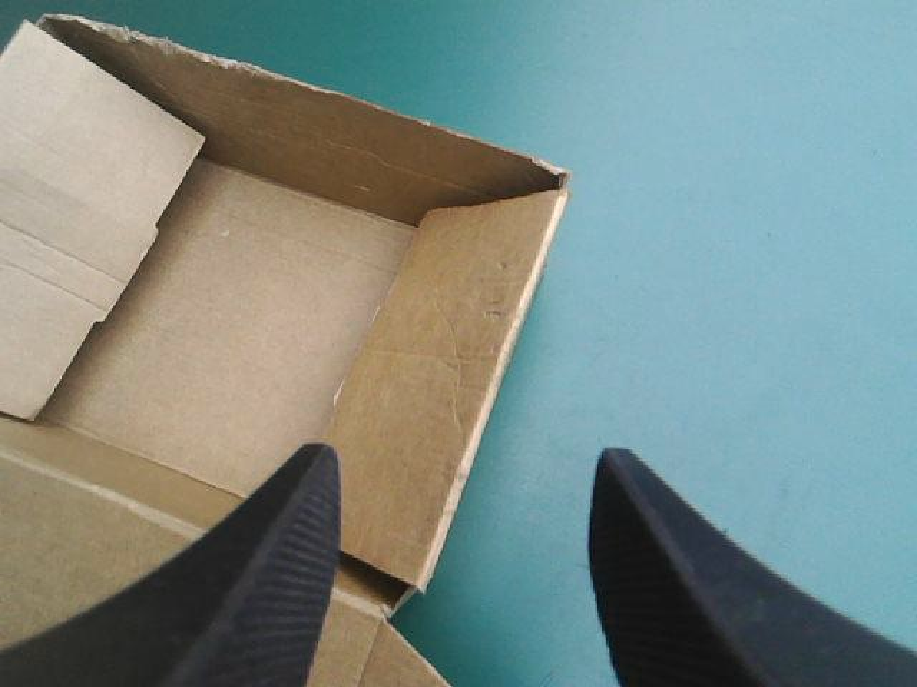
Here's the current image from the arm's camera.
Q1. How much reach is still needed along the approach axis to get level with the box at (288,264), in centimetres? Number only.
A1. 29.5

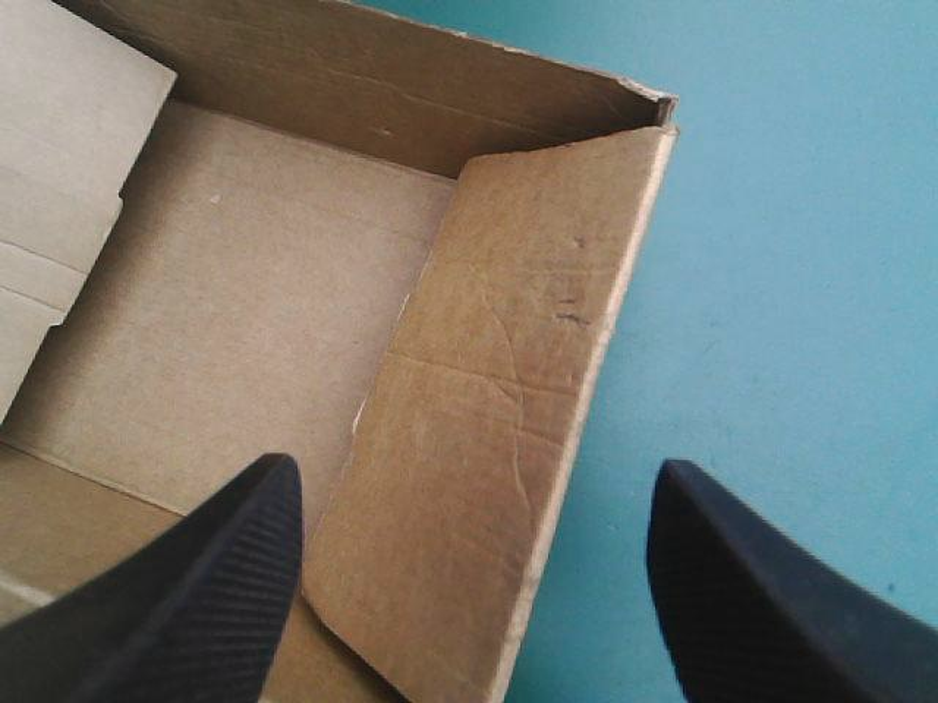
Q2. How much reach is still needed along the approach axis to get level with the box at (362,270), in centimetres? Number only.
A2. 20.7

